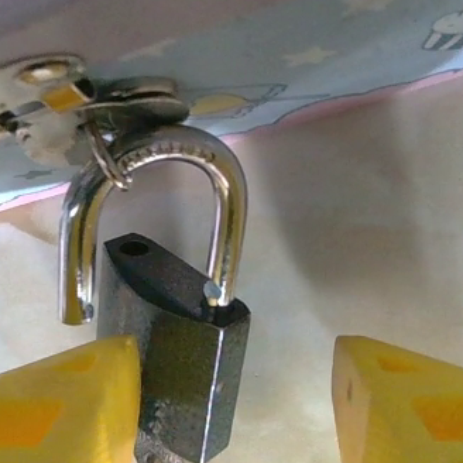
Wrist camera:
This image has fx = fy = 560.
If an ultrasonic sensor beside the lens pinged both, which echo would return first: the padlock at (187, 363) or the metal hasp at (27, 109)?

the metal hasp

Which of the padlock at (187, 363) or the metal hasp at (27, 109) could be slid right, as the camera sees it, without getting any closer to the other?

the padlock

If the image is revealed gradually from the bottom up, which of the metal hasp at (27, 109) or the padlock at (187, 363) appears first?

the padlock

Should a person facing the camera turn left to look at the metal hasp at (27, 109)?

no

